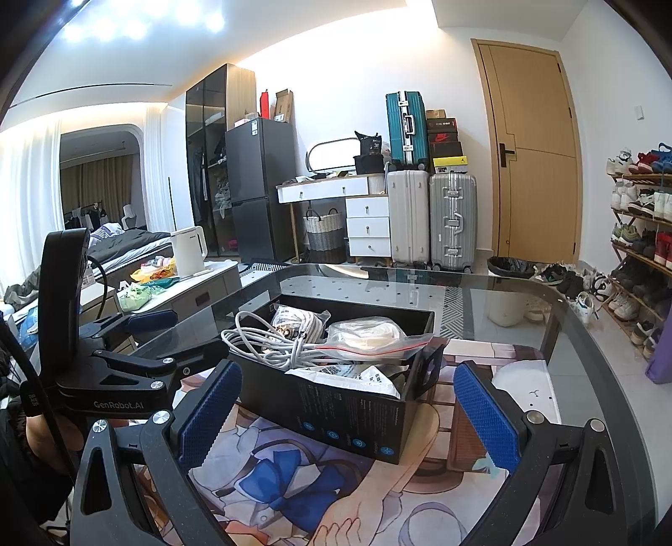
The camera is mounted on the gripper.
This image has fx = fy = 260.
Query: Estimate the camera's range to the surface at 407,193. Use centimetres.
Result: 175.1 cm.
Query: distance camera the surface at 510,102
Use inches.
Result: The surface at 510,102 sits about 57.4 in away.
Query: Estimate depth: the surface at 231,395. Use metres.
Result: Its depth is about 0.091 m.
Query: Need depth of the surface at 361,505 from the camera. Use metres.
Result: It's about 0.131 m away.
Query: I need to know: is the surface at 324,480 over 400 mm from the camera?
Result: Nope.
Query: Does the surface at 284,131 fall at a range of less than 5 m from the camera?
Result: Yep.
